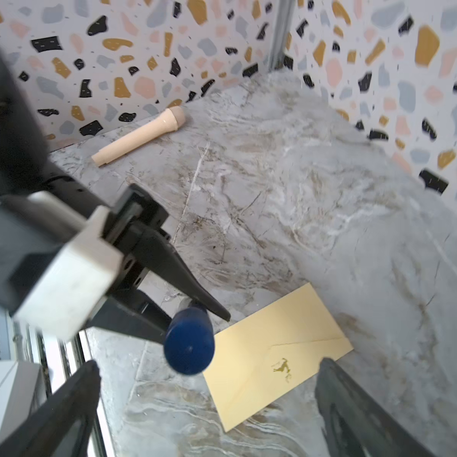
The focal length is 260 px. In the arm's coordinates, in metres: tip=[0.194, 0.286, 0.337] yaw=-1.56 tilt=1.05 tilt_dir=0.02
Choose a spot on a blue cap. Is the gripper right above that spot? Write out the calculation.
Blue cap: pixel (190, 334)
Going straight down, the gripper lands at: (207, 379)
Offset right in the picture ≈ -0.008 m
Offset up in the picture ≈ 0.017 m
Picture right, in the arm's axes = (cos(yaw), sin(yaw)) = (cos(-1.56), sin(-1.56)) = (0.011, -1.000)
Picture up, in the arm's axes = (-sin(yaw), cos(yaw)) = (1.000, 0.011)
Move = offset right × picture right + offset up × picture up = -0.008 × (0.011, -1.000) + 0.017 × (1.000, 0.011) = (0.017, 0.008) m
New position = tip + move = (0.194, 0.286) + (0.017, 0.008) = (0.211, 0.294) m
Length of the move = √(0.017² + 0.008²) = 0.019 m
Lined up (within 0.02 m)? 0.019 < 0.02, so yes
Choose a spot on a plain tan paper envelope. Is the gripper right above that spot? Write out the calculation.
Plain tan paper envelope: pixel (271, 349)
Going straight down, the gripper lands at: (207, 379)
Offset right in the picture ≈ 0.095 m
Offset up in the picture ≈ 0.057 m
Picture right, in the arm's axes = (cos(yaw), sin(yaw)) = (cos(-1.56), sin(-1.56)) = (0.011, -1.000)
Picture up, in the arm's axes = (-sin(yaw), cos(yaw)) = (1.000, 0.011)
Move = offset right × picture right + offset up × picture up = 0.095 × (0.011, -1.000) + 0.057 × (1.000, 0.011) = (0.058, -0.094) m
New position = tip + move = (0.194, 0.286) + (0.058, -0.094) = (0.252, 0.192) m
Length of the move = √(0.058² + (-0.094)²) = 0.110 m
Lined up (within 0.02 m)? 0.110 ≥ 0.02, so no
